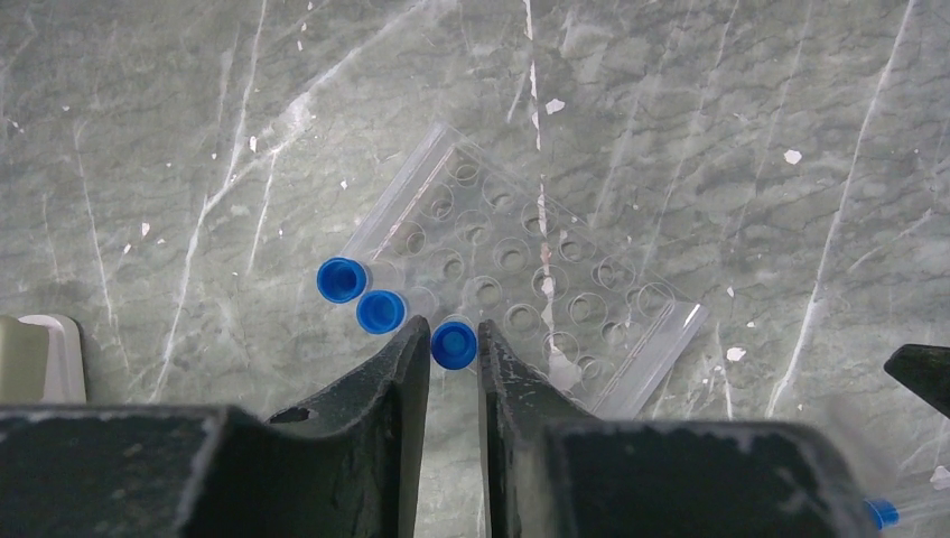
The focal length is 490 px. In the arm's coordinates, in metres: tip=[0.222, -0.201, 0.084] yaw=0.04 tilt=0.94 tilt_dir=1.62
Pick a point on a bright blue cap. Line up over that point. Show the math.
Bright blue cap: pixel (341, 275)
Where the gripper would land: (460, 318)
Gap right in the image ≈ -0.033 m
Gap up in the image ≈ 0.016 m
Image right, in the arm's axes = (cos(yaw), sin(yaw)) = (cos(0.04), sin(0.04)) = (0.999, 0.040)
Image up, in the arm's axes = (-sin(yaw), cos(yaw)) = (-0.040, 0.999)
Move = gap right · image right + gap up · image up = -0.033 · (0.999, 0.040) + 0.016 · (-0.040, 0.999) = (-0.034, 0.015) m
Goal = tip + move = (0.222, -0.201) + (-0.034, 0.015) = (0.188, -0.186) m
Distance to move = √((-0.034)² + 0.015²) = 0.037 m
Lined up before the move (within 0.02 m)? 0.037 ≥ 0.02, so no
